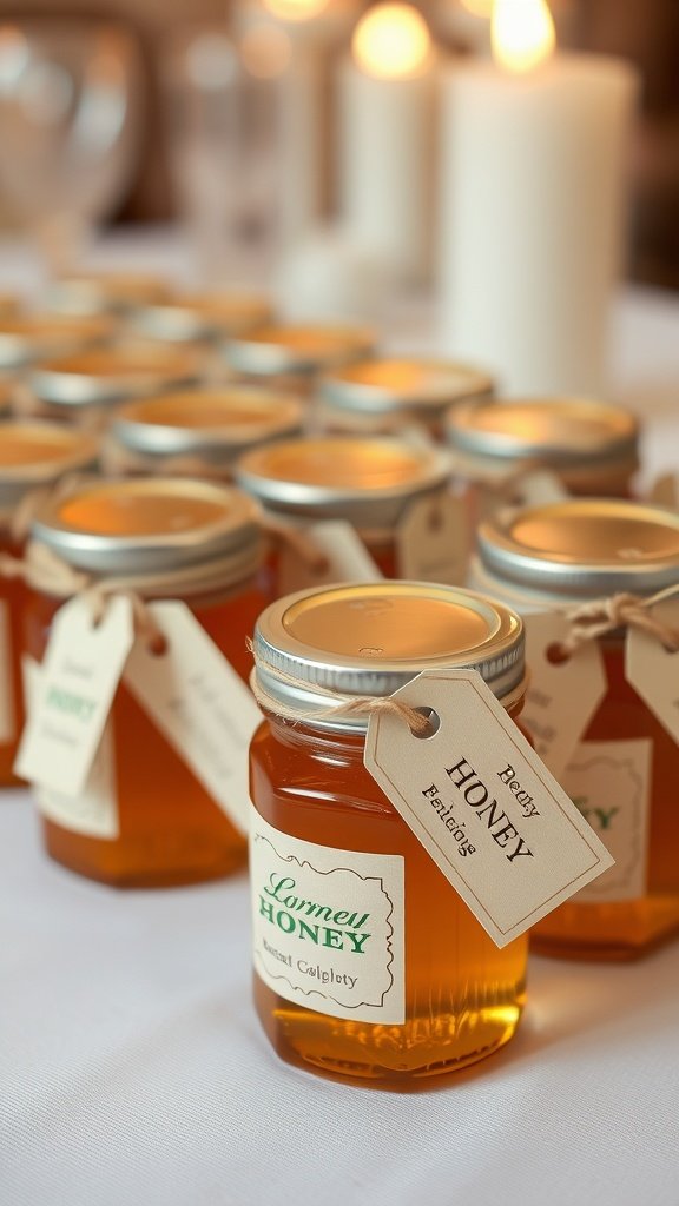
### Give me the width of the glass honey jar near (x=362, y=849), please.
Probably around 55 mm.

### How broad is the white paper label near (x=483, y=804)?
27 mm, roughly.

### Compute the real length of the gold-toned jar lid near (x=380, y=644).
close to 52 mm

